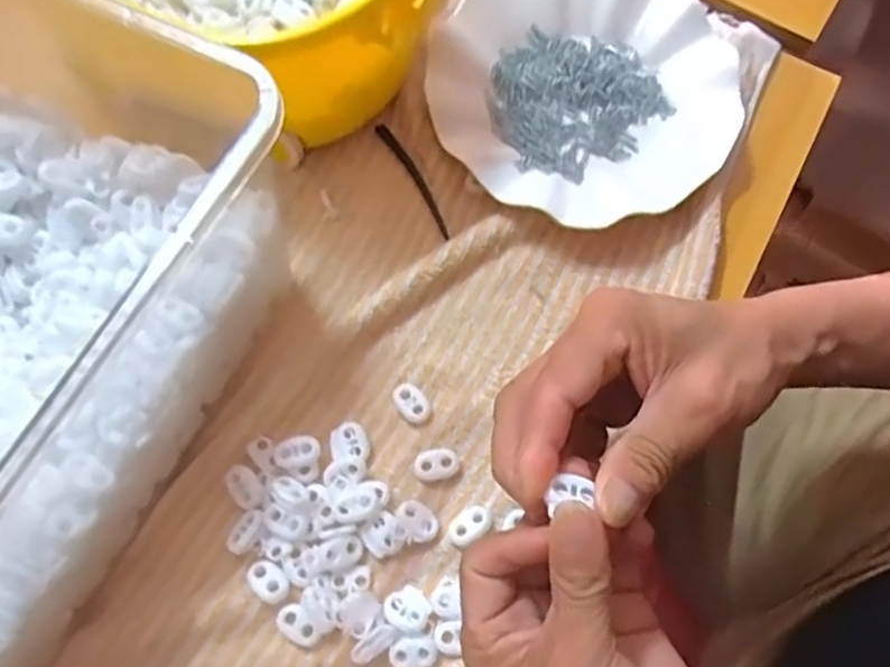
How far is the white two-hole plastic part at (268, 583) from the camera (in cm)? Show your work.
Edges: (251, 565), (285, 599)
True size across the line of sight ≈ 2.2 cm
Size in the image = √((285 - 251)² + (599 - 565)²) = 48 px
Focal length ≈ 690 px
Distance from the camera = focal length · true size / size in the image = 690 · 2.2 / 48 = 31.6 cm
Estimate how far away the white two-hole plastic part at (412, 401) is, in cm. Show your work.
Edges: (397, 386), (427, 421)
True size across the line of sight ≈ 2.4 cm
Size in the image = √((427 - 397)² + (421 - 386)²) = 46 px
Distance from the camera = focal length · true size / size in the image = 690 · 2.4 / 46 = 36.0 cm
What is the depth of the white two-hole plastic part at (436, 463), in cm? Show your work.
Edges: (412, 467), (461, 467)
True size across the line of sight ≈ 2.5 cm
Size in the image = 461 - 412 = 49 px
Distance from the camera = focal length · true size / size in the image = 690 · 2.5 / 49 = 35.2 cm
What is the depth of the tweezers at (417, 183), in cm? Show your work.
Edges: (378, 123), (450, 236)
True size across the line of sight ≈ 7.8 cm
Size in the image = √((450 - 378)² + (236 - 123)²) = 134 px
Distance from the camera = focal length · true size / size in the image = 690 · 7.8 / 134 = 40.2 cm
